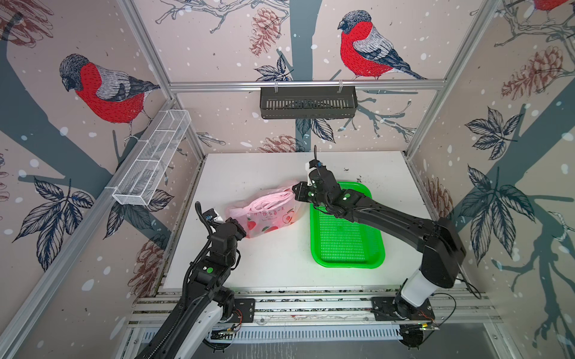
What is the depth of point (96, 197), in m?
0.620
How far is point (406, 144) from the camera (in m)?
1.253
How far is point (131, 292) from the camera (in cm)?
74.6
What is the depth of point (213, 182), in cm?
112.7
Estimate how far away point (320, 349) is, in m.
0.677
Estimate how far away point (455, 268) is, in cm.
45.6
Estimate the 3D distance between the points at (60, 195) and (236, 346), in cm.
64.7
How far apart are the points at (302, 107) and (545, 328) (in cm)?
110.7
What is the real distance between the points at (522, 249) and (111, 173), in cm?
126.0
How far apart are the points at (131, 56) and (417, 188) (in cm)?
134.8
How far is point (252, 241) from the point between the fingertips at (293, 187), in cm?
29.6
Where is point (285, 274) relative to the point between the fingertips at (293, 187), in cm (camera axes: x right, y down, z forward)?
-3.2, 32.9, 0.4
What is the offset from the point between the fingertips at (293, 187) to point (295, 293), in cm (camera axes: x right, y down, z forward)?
0.6, 38.9, -1.8
